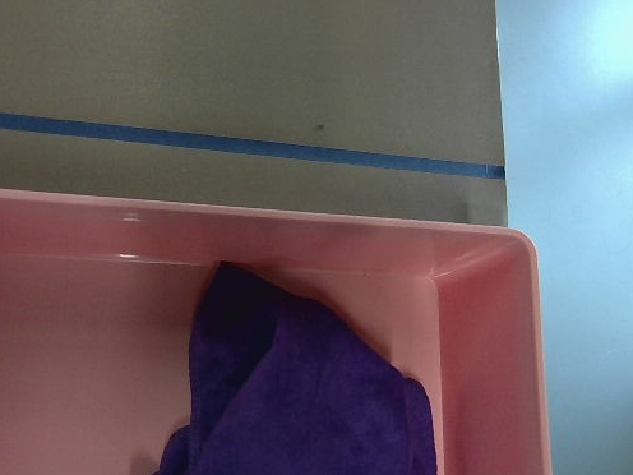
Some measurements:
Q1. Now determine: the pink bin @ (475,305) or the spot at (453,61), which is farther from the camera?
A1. The spot at (453,61) is more distant.

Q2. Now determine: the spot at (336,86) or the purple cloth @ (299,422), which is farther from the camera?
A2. The spot at (336,86) is more distant.

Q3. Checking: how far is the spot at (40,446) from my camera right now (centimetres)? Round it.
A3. Roughly 33 centimetres.

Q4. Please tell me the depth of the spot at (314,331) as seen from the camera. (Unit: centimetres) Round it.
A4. Roughly 34 centimetres from the viewpoint.

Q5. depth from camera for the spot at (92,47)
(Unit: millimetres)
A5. Around 387 millimetres.

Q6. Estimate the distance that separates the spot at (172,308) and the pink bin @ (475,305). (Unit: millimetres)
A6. It comes to 185 millimetres.

